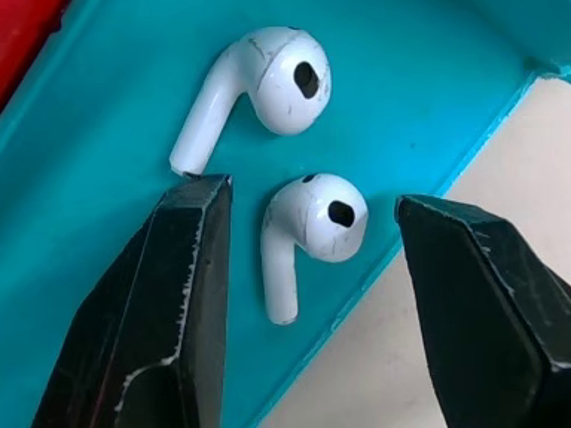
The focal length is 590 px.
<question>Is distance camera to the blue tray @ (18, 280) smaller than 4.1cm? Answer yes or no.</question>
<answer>No</answer>
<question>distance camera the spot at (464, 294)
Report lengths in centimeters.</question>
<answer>7.9cm</answer>
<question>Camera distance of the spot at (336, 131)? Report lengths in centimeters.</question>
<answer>10.4cm</answer>
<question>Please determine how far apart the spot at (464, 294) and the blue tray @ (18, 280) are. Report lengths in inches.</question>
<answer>2.8in</answer>
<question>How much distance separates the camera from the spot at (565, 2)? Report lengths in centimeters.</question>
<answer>7.4cm</answer>
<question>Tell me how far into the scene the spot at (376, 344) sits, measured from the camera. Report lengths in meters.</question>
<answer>0.122m</answer>
